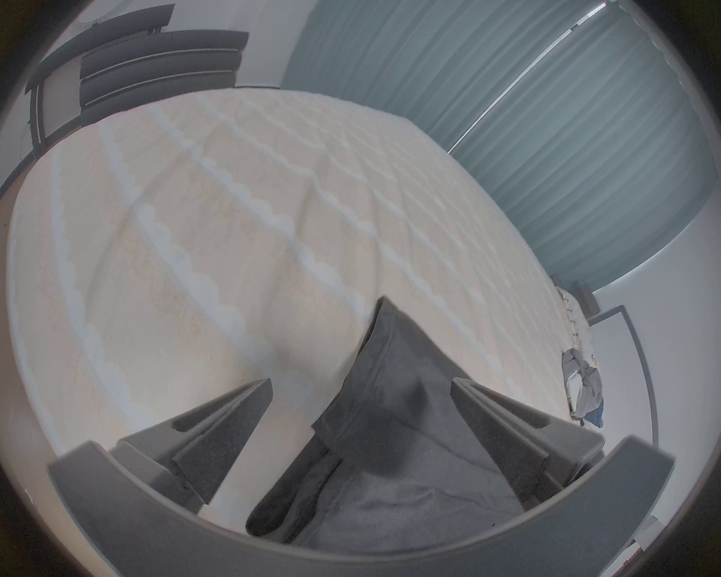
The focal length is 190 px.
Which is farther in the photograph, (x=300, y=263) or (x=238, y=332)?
(x=300, y=263)

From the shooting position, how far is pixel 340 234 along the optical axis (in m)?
0.179

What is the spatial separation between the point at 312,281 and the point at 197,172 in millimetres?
155

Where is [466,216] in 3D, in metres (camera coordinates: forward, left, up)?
(0.408, -0.251, 0.170)

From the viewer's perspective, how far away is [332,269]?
0.157 meters

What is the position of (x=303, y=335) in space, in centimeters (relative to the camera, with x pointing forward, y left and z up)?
(12.2, 3.6, -3.0)

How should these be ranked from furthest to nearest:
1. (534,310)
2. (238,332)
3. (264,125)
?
1. (534,310)
2. (264,125)
3. (238,332)

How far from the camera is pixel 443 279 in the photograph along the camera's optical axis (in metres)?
0.232

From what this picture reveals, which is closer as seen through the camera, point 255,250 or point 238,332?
point 238,332

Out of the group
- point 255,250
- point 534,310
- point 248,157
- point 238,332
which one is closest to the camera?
point 238,332

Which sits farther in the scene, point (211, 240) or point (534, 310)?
point (534, 310)

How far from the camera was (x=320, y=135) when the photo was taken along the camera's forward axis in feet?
0.876

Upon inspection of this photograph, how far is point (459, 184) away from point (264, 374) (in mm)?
722

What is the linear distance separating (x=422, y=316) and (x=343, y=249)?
0.099m

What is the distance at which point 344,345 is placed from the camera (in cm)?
13.3

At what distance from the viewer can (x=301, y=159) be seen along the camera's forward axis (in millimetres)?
209

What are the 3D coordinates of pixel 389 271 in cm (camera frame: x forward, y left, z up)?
(18.9, -2.9, 1.8)

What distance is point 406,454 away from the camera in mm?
106

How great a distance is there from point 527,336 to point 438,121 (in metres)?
1.456

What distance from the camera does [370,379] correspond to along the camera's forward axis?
12.4 centimetres

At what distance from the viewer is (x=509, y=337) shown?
26.5 centimetres

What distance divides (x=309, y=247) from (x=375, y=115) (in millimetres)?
697

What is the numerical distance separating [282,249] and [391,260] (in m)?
0.108
